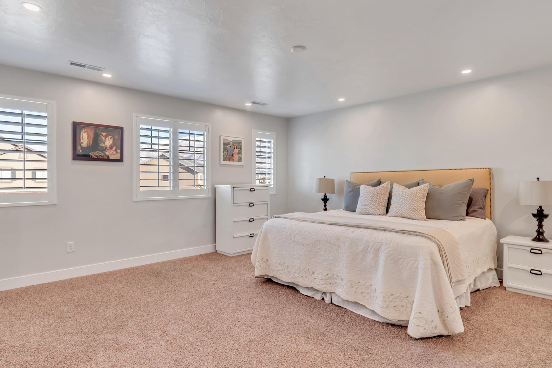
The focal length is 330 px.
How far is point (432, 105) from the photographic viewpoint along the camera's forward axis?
413 centimetres

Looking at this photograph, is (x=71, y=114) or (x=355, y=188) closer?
(x=71, y=114)

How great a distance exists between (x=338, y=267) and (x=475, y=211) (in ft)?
6.08

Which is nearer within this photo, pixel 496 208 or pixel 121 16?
pixel 121 16

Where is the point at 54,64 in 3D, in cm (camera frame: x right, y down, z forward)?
(-220, -119, 325)

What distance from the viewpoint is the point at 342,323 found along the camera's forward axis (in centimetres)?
247

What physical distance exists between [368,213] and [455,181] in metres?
1.10

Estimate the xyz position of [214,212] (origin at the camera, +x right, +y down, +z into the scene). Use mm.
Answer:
(-938, 437, 4945)

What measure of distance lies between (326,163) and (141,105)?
2884 millimetres

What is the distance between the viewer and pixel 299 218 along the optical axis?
3399 mm

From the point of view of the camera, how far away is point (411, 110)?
4326mm

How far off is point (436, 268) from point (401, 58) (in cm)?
198

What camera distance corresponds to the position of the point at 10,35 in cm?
259

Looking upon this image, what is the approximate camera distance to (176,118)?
453 centimetres

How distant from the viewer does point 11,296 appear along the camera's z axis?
3059mm

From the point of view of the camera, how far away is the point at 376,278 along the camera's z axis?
8.18 ft

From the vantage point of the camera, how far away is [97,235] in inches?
151

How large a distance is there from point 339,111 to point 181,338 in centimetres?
404

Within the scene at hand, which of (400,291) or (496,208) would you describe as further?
(496,208)

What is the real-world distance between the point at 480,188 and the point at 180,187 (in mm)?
3744

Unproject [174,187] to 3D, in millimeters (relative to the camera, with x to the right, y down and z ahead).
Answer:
(-1400, 45, 4497)

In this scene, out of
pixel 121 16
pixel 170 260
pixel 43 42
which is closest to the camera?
pixel 121 16

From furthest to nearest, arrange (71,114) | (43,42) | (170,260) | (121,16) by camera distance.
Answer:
(170,260) > (71,114) > (43,42) > (121,16)
